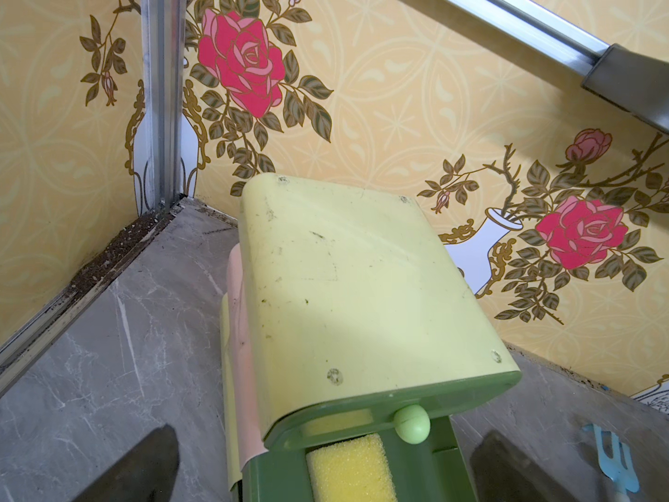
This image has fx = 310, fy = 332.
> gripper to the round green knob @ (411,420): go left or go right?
right
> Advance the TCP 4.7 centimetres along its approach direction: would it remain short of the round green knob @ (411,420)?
yes
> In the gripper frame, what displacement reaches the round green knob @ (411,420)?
6.1 centimetres right; 8.8 centimetres down; 7.9 centimetres forward
